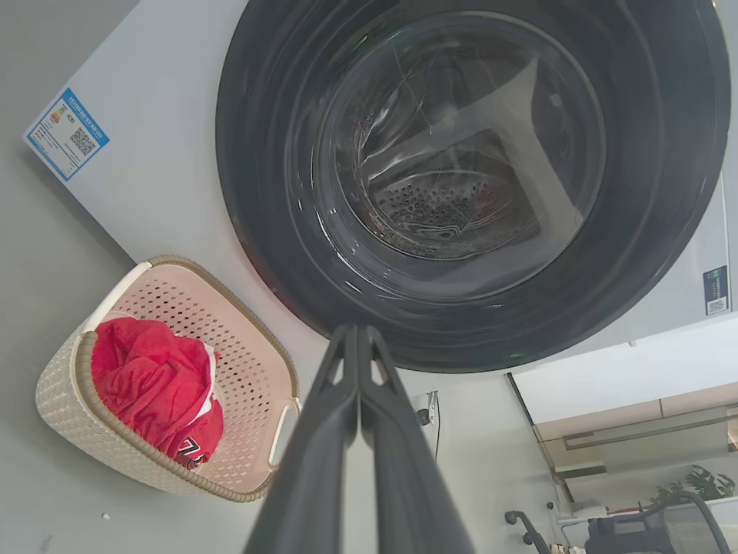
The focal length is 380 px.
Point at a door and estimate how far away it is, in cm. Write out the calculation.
Pixel: (659, 192)
Endpoints: (221, 186), (714, 186)
Apparent size = 714 - 221 = 493 px
Actual size ≈ 43.3 cm
Distance from the camera = focal length · actual size / apparent size = 380 · 43.3 / 493 = 33.4 cm
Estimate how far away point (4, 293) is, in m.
0.377
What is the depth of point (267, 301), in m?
0.486
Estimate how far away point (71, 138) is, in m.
0.410
